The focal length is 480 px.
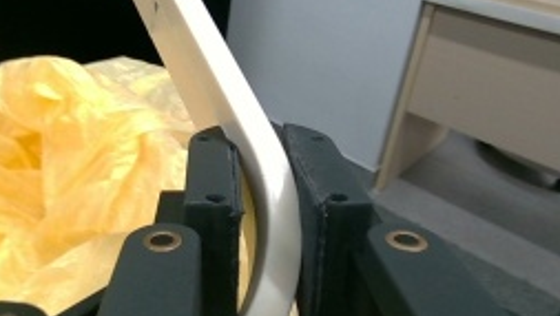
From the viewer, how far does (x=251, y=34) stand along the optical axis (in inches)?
70.80

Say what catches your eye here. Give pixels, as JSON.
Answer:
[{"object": "ring", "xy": [213, 80]}]

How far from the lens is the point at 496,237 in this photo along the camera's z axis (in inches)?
63.35

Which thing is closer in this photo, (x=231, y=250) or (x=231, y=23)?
(x=231, y=250)

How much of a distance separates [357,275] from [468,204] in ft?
5.828

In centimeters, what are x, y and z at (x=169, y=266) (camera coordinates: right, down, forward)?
(-1.5, 1.5, 6.5)

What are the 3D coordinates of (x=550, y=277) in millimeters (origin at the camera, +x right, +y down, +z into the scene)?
(757, 337, 1490)

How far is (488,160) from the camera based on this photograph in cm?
199.6

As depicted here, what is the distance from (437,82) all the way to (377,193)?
0.436m

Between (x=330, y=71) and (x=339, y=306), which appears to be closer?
(x=339, y=306)

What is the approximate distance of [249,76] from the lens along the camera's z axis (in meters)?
1.890

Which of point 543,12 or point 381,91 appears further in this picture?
point 381,91

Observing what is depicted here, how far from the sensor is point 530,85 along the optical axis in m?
1.333

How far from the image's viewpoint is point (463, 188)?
1811mm

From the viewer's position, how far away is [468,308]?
6.1 centimetres

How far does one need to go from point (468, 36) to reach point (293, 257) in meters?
1.429

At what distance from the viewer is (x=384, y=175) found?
67.26 inches
